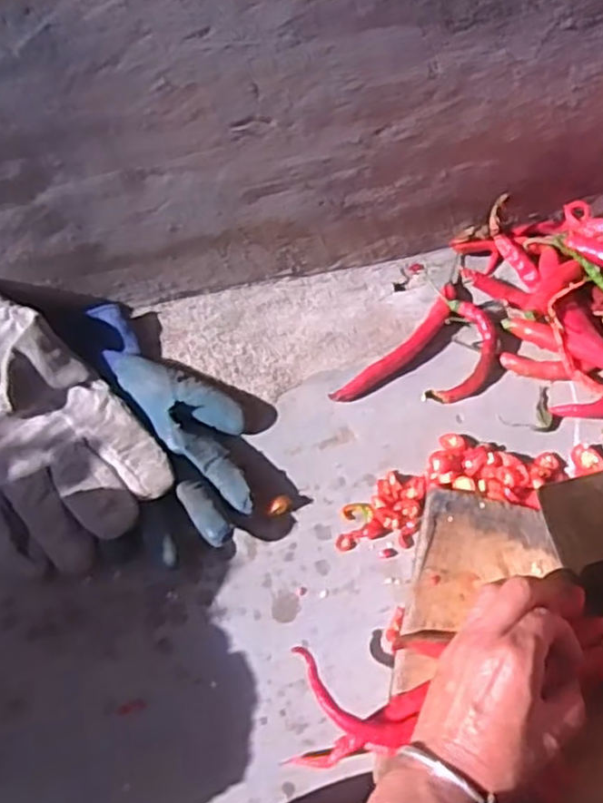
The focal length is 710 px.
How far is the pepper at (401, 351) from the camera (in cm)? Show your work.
Edge pixels: (337, 402), (455, 290)
True size ≈ 13.5 cm
Size in pixels = √((455 − 337)² + (402 − 290)²) = 163 px
Distance = focal length × true size / size in pixels = 710 × 13.5 / 163 = 58.8 cm
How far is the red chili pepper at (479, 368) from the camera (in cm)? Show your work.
Edge pixels: (475, 304), (447, 404)
True size ≈ 8.6 cm
Size in pixels = √((475 − 447)² + (404 − 304)²) = 104 px
Distance = focal length × true size / size in pixels = 710 × 8.6 / 104 = 58.7 cm
